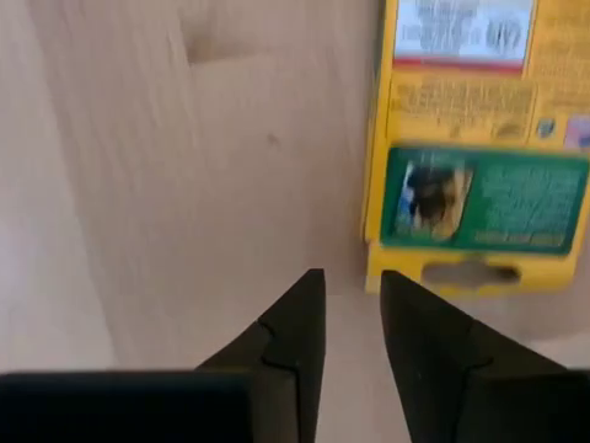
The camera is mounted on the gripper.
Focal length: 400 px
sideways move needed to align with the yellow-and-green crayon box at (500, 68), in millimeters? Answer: 41 to the right
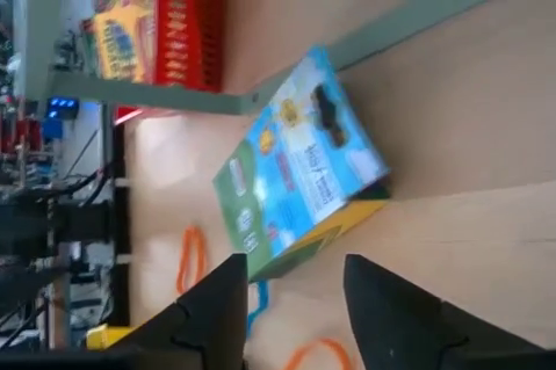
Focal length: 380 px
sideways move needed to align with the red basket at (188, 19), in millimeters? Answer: 68 to the left
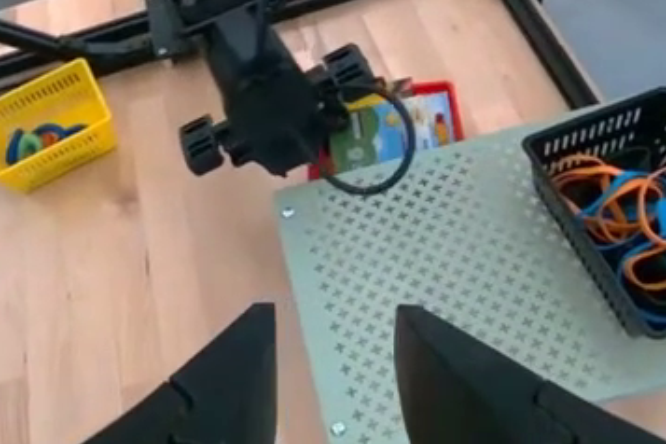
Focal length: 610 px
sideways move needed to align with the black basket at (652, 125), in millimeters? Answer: 252 to the right
